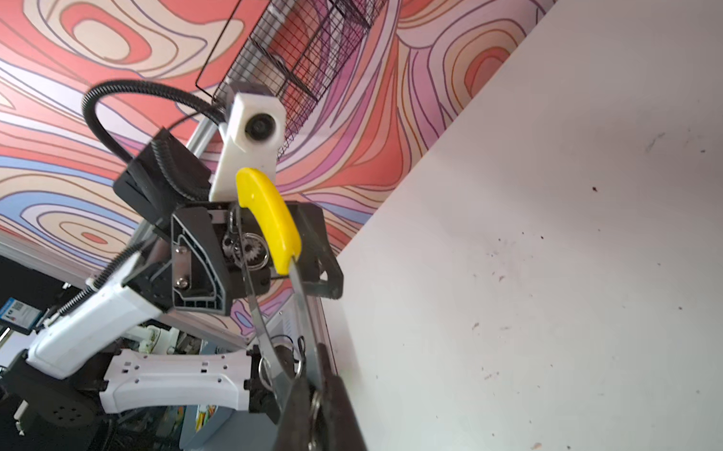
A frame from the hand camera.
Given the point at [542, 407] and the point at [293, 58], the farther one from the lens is the point at [293, 58].
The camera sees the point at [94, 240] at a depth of 603 mm.
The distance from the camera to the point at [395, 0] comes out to 573 mm.
